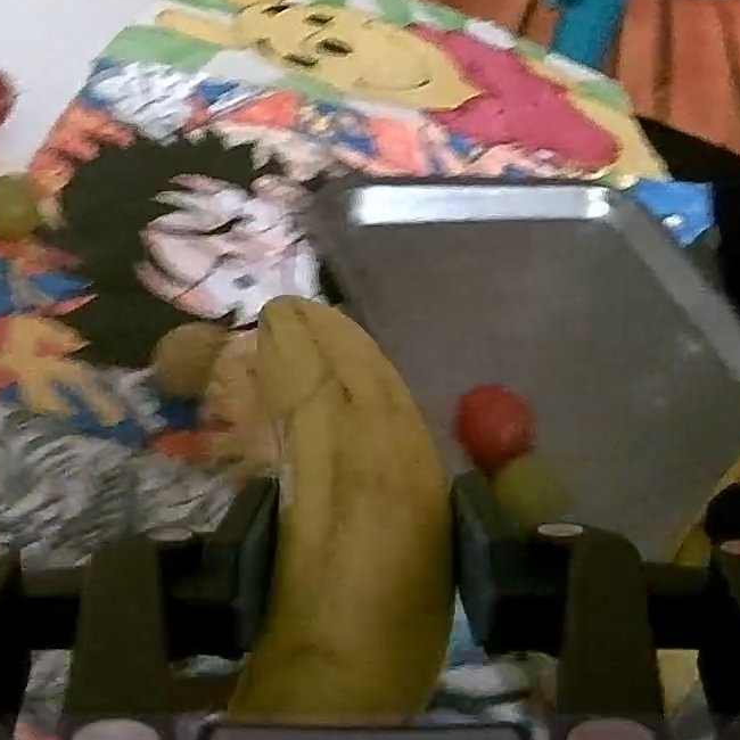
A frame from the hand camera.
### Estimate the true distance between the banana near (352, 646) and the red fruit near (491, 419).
18.3 cm

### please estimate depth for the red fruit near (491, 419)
29.4 cm

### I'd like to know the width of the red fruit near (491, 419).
2.9 cm

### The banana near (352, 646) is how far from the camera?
11.8 cm

